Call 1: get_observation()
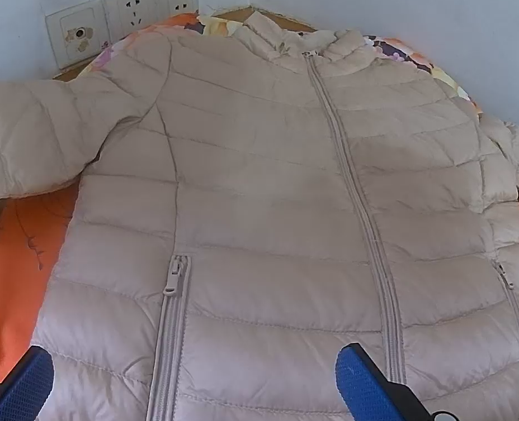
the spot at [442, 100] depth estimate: 34 cm
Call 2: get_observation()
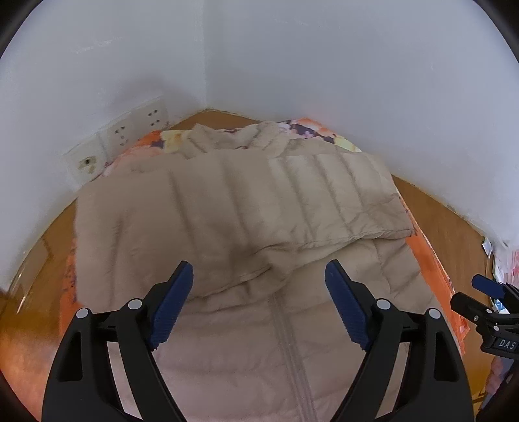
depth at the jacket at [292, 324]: 16 cm
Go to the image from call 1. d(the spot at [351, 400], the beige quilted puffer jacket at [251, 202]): 16 cm
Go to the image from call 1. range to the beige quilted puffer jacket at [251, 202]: 23 cm
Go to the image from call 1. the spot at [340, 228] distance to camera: 23 cm
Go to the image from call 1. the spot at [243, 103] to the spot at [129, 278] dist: 19 cm
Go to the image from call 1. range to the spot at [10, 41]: 30 cm
